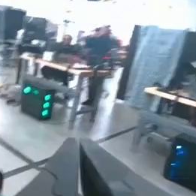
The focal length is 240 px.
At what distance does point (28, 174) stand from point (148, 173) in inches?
53.13

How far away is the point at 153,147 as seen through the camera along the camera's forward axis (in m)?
3.53

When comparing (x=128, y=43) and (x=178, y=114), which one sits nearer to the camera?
(x=178, y=114)

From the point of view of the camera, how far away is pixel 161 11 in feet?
14.62

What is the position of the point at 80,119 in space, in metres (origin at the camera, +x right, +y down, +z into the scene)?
(-0.296, 0.359, 4.053)

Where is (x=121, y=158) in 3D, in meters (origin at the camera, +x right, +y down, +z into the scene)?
(0.266, 0.729, 3.002)

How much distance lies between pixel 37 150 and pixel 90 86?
1.65 metres

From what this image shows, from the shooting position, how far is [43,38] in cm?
403.7

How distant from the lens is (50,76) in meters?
3.82

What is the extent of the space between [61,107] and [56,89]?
65.9 cm

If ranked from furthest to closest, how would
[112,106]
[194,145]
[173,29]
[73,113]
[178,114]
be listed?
[112,106]
[173,29]
[73,113]
[178,114]
[194,145]

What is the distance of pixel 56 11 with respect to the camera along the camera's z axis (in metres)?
4.30

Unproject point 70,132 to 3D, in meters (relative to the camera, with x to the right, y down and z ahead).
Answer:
(-0.400, 0.489, 3.446)

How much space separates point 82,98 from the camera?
159.69 inches

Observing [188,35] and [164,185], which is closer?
[164,185]

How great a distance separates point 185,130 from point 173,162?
1.232 ft

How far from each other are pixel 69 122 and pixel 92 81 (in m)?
0.80

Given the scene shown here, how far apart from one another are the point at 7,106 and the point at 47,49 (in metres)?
1.14

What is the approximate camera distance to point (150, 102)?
121.55 inches

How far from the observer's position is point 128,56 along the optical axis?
4.77 m

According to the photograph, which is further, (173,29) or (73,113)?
(173,29)

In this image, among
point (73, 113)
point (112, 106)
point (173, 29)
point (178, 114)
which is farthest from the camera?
point (112, 106)

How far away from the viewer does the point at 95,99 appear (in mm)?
4072
